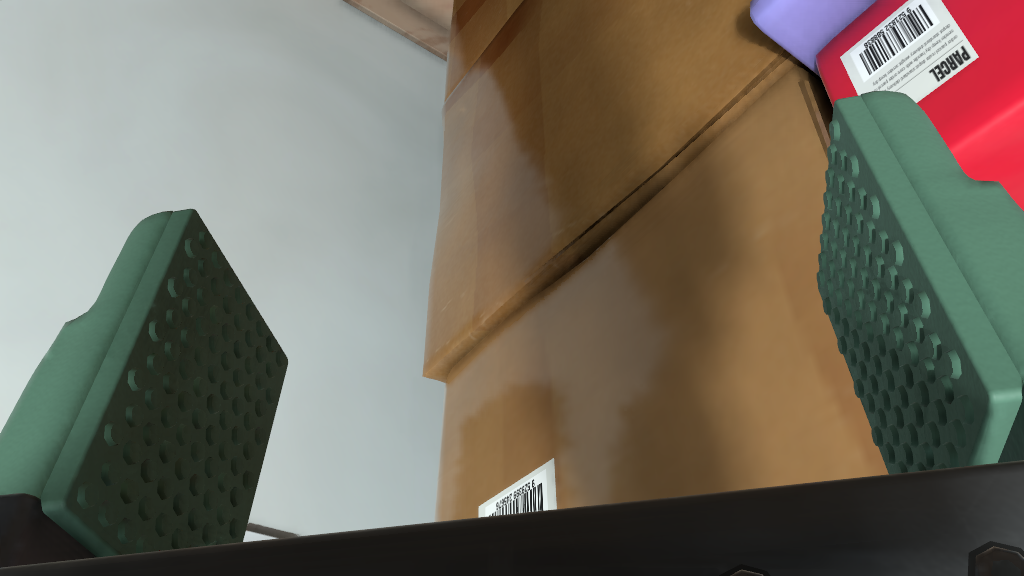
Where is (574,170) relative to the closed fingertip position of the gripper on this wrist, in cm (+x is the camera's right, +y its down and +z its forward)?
(4.6, -8.2, 47.9)

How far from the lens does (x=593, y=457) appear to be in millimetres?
477

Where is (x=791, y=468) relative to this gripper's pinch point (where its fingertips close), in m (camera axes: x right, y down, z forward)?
(0.123, 0.087, 0.227)

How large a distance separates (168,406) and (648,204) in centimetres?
45.1

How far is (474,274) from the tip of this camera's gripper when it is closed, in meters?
0.559

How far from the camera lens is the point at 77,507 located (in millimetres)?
90

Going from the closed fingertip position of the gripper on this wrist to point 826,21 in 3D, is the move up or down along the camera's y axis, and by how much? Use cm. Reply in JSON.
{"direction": "up", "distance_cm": 13.1}

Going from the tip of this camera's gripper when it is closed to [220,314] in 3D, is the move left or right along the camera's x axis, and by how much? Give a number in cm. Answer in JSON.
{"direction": "left", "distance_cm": 4.7}

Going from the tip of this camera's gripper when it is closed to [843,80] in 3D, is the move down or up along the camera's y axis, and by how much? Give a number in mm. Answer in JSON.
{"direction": "up", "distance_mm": 97}

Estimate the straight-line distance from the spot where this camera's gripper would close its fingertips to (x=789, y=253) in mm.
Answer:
310

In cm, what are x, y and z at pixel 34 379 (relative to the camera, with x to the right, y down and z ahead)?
(-6.1, 1.2, 10.3)

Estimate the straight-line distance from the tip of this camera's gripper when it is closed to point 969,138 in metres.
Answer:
0.279

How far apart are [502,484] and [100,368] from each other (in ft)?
1.524

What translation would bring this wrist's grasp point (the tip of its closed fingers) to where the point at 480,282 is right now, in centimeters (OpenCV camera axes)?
(-2.8, 0.2, 54.2)

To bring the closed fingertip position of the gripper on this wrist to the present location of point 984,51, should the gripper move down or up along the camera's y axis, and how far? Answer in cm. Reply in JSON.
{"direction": "up", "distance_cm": 9.3}

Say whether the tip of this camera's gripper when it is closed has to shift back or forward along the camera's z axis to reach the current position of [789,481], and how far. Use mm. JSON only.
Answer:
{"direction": "forward", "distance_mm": 226}

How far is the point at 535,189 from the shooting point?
653 millimetres

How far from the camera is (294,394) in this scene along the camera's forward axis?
0.787 m

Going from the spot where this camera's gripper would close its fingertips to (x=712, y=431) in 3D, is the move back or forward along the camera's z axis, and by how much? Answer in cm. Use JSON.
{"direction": "forward", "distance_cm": 27.5}

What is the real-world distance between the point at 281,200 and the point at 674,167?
53.4cm
